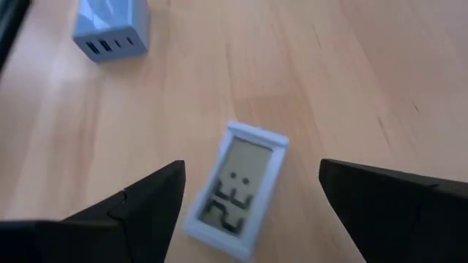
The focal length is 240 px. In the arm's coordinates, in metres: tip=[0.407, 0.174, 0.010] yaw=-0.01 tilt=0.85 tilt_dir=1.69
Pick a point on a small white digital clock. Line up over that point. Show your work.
Small white digital clock: pixel (234, 191)
Spot straight below the gripper: (257, 178)
Offset right in the picture ≈ -0.012 m
Offset up in the picture ≈ -0.006 m
Picture right, in the arm's axes = (cos(yaw), sin(yaw)) = (cos(-0.01), sin(-0.01)) = (1.000, -0.010)
Picture up, in the arm's axes = (-sin(yaw), cos(yaw)) = (0.010, 1.000)
Move = offset right × picture right + offset up × picture up = -0.012 × (1.000, -0.010) + (-0.006) × (0.010, 1.000) = (-0.012, -0.006) m
New position = tip + move = (0.407, 0.174) + (-0.012, -0.006) = (0.395, 0.168) m
Length of the move = √((-0.012)² + (-0.006)²) = 0.013 m
Lined up before moving (within 0.02 m)? 0.013 < 0.02, so yes
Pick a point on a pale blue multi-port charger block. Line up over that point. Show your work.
Pale blue multi-port charger block: pixel (110, 29)
Spot straight below the gripper: (257, 178)
Offset right in the picture ≈ -0.095 m
Offset up in the picture ≈ 0.103 m
Picture right, in the arm's axes = (cos(yaw), sin(yaw)) = (cos(-0.01), sin(-0.01)) = (1.000, -0.010)
Picture up, in the arm's axes = (-sin(yaw), cos(yaw)) = (0.010, 1.000)
Move = offset right × picture right + offset up × picture up = -0.095 × (1.000, -0.010) + 0.103 × (0.010, 1.000) = (-0.094, 0.104) m
New position = tip + move = (0.407, 0.174) + (-0.094, 0.104) = (0.313, 0.278) m
Length of the move = √((-0.094)² + 0.104²) = 0.140 m
Lined up before moving (within 0.02 m)? 0.140 ≥ 0.02, so no
